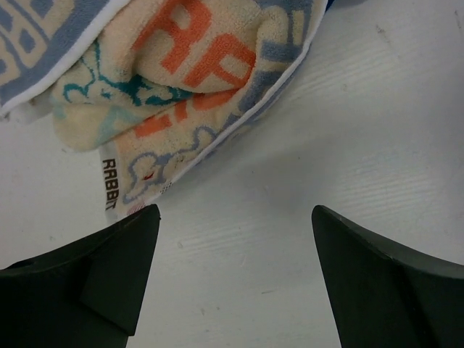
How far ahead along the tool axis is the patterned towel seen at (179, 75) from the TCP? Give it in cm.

7.1

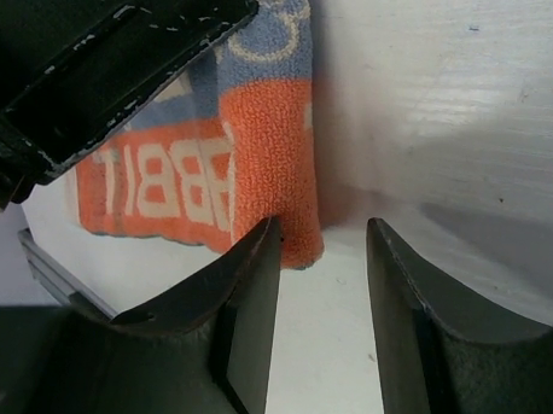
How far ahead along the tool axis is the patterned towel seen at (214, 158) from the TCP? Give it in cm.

5.3

